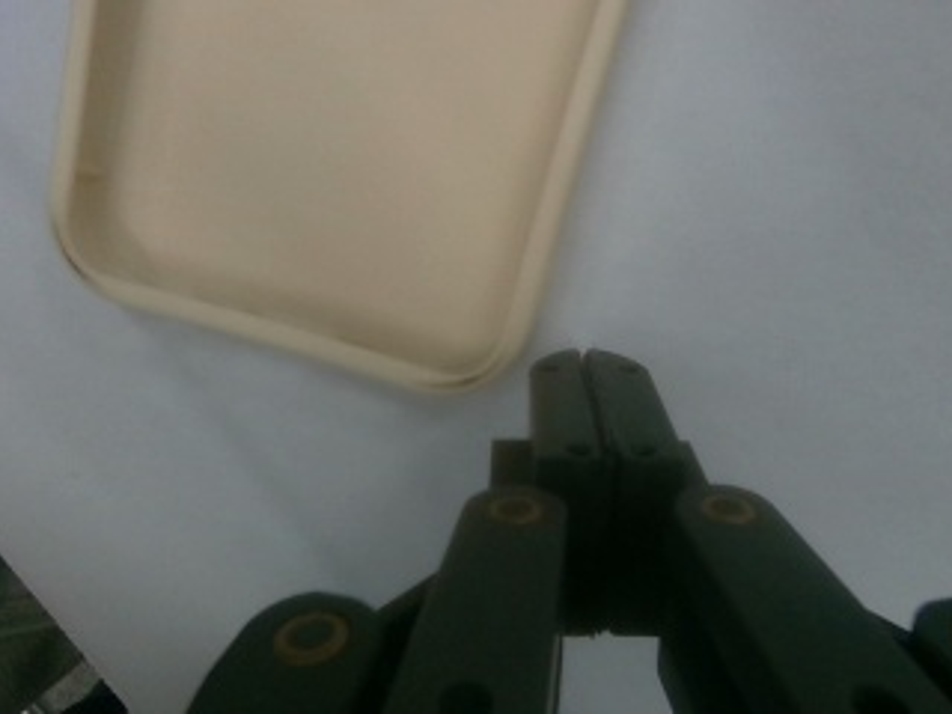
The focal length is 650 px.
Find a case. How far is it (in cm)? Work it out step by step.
Pixel: (325, 165)
Edges: (55, 196), (566, 196)
Apparent size = 566 − 55 = 511 px
True size ≈ 9.2 cm
Depth = focal length × true size ÷ apparent size = 650 × 9.2 ÷ 511 = 11.7 cm
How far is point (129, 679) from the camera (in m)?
0.14
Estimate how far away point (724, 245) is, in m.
0.11
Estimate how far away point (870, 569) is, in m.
0.12
